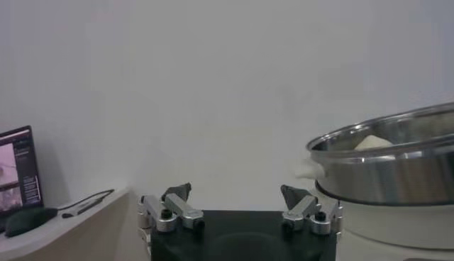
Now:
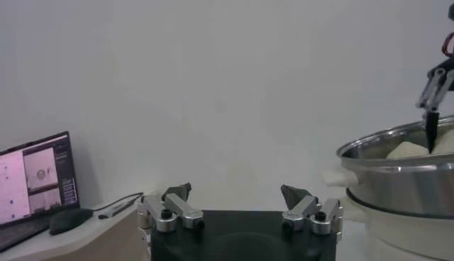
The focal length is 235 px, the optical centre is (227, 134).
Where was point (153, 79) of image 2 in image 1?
[125, 71]
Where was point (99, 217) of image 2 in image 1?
[63, 216]
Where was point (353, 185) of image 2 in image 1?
[320, 177]
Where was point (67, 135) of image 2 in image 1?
[28, 129]
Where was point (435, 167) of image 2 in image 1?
[394, 157]
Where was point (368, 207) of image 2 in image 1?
[334, 198]
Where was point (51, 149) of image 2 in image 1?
[10, 145]
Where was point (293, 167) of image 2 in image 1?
[267, 162]
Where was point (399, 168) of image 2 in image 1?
[363, 159]
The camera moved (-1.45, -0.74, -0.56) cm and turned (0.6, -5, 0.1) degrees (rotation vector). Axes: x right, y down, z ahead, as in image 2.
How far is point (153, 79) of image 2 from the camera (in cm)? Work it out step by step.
Match in image 1: (125, 71)
Lens distortion: small
Without the rotation = (125, 71) rotated by (-0.6, 5, -0.1) degrees = (149, 76)
Parallax in x = 149 − 153 = -4 px, too small to triangulate
Estimated depth ≈ 74.0 cm
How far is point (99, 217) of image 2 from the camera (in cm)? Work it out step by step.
Match in image 1: (63, 216)
Lens distortion: small
Without the rotation = (63, 216) rotated by (-0.6, 5, -0.1) degrees = (91, 215)
Parallax in x = 91 − 99 = -8 px, too small to triangulate
Estimated depth ≈ 52.5 cm
